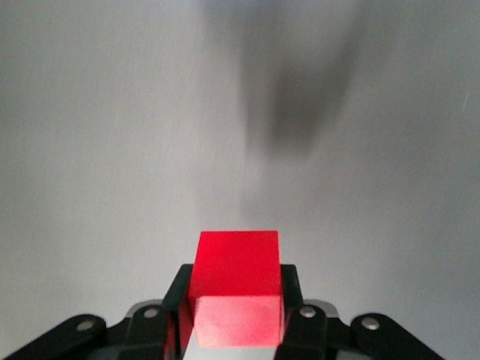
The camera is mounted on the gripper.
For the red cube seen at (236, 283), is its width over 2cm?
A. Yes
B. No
A
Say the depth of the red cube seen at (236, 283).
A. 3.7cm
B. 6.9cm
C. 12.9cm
C
